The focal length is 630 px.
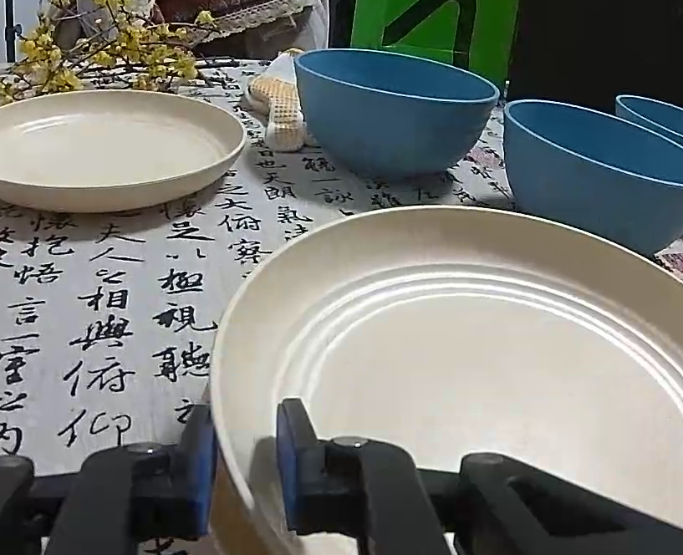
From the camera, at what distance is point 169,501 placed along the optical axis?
0.280ft

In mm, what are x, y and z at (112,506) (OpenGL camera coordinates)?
(-28, -29, -72)

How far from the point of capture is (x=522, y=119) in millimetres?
411

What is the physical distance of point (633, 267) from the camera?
236 millimetres

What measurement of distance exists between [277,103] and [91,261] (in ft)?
0.893

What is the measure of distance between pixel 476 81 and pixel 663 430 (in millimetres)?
331

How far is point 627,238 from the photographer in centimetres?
34.1

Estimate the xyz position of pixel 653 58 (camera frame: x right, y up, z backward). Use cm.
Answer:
(37.3, 24.8, -63.4)

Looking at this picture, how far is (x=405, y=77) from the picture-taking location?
497 millimetres

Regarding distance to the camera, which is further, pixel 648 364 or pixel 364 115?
pixel 364 115

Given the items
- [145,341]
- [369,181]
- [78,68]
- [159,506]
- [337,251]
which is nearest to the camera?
[159,506]

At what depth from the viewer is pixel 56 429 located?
0.201 meters

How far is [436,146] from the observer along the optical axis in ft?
1.319

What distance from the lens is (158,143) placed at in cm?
44.0

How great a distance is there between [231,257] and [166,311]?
58mm

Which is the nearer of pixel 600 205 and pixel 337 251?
pixel 337 251

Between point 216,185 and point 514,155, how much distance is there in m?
0.189

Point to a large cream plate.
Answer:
[498,369]
